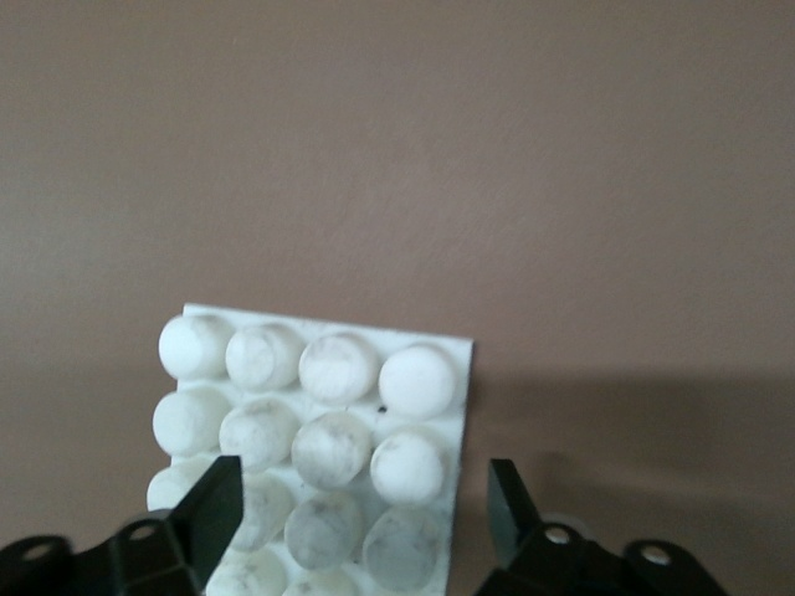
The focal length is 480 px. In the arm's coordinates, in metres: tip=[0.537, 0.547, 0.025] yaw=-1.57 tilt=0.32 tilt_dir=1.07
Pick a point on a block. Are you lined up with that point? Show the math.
Block: at (340, 416)
Spot straight below the gripper: (378, 465)
Gap right in the picture: about -0.018 m
Gap up in the picture: about 0.016 m
Picture right, in the arm's axes = (cos(yaw), sin(yaw)) = (cos(-1.57), sin(-1.57)) = (0.001, -1.000)
Picture up, in the arm's axes = (-sin(yaw), cos(yaw)) = (1.000, 0.001)
Move = gap right * picture right + gap up * picture up = -0.018 * (0.001, -1.000) + 0.016 * (1.000, 0.001) = (0.016, 0.018) m
Target = tip + move = (0.537, 0.547) + (0.016, 0.018) = (0.553, 0.565) m
Length of the move = sqrt(0.016^2 + 0.018^2) = 0.024 m
Lined up (within 0.02 m)? 0.024 >= 0.02, so no
